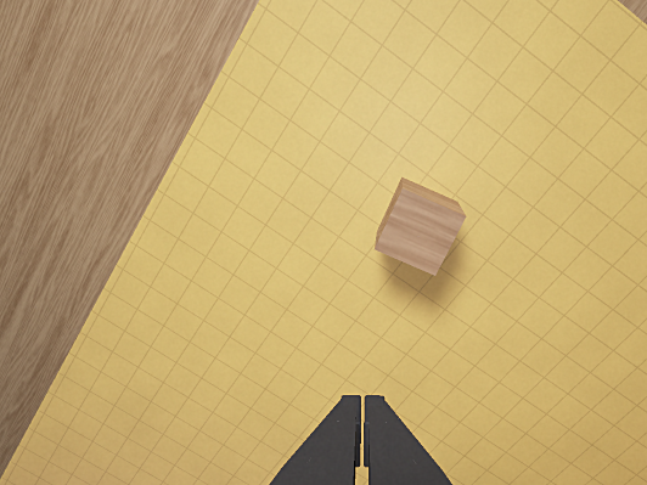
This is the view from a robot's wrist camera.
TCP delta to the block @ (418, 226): 4.1cm right; 2.0cm up; 20.4cm forward
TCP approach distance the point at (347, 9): 25.6cm
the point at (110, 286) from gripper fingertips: 37.5cm
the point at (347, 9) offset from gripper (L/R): 1.4cm left
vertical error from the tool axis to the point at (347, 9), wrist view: 17.9cm up
